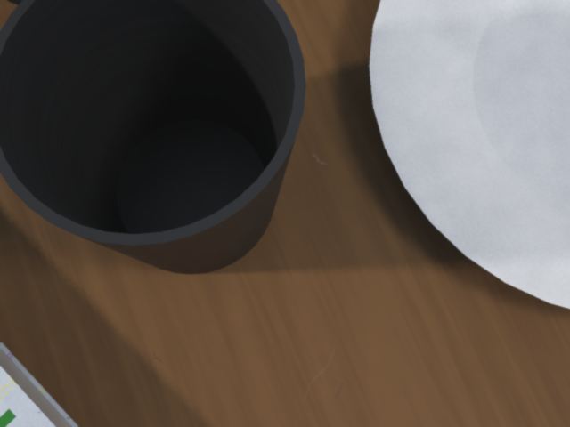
- Camera-wise, the point at (39, 200) or the point at (510, 66), which is closer? Reply in plain English.
- The nearer one is the point at (39, 200).
- quick q: the point at (315, 204) farther from cam than the point at (260, 15)? Reply YES or NO.
- YES
- What's the z-distance of the point at (63, 193) from the camera (centimetres)? Reply in plain English.
- That's 28.4 centimeters.
